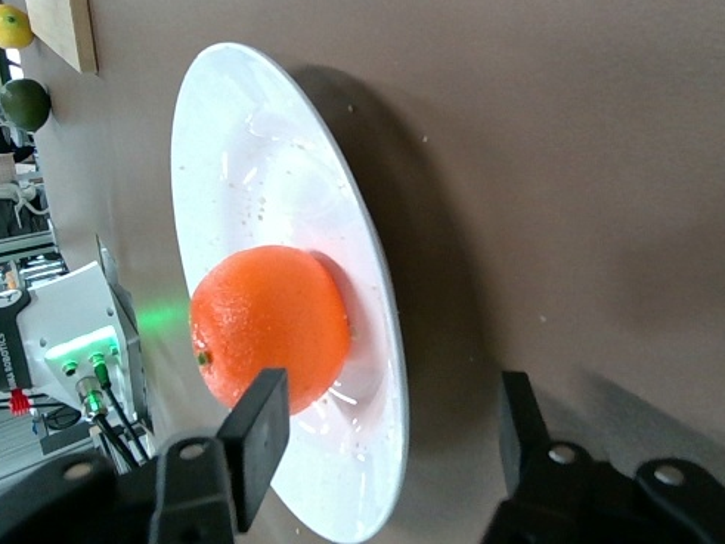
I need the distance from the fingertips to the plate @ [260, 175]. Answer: I'd put it at 6.1 in.
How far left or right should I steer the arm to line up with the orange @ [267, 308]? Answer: Looks like 2.1 in to the left.
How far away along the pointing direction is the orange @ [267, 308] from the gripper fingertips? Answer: The orange @ [267, 308]: 2.4 in.
